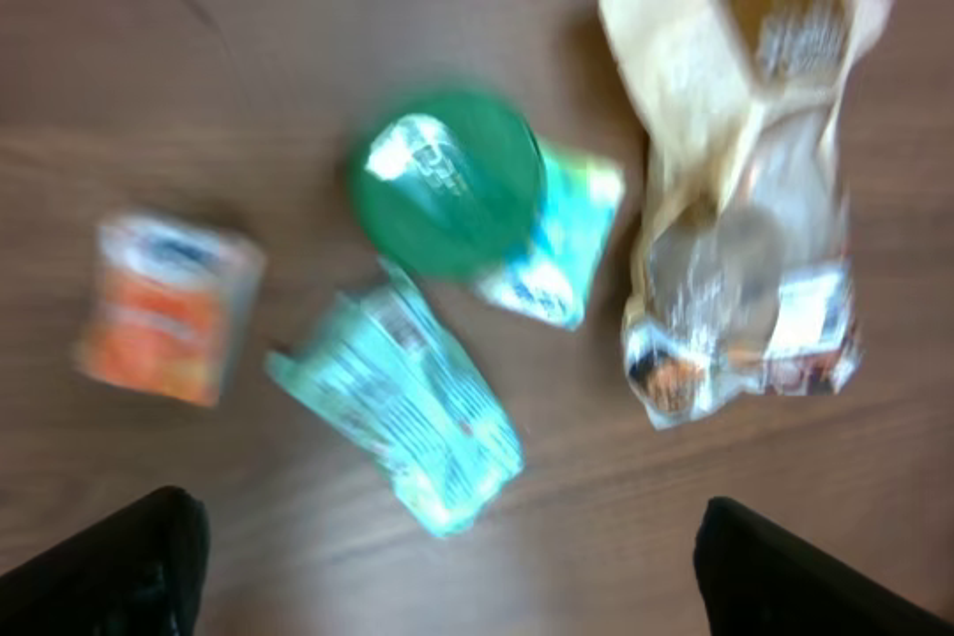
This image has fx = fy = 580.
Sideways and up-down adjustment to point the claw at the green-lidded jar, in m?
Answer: 0.001 metres right and 0.035 metres up
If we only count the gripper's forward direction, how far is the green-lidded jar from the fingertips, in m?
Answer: about 0.122 metres
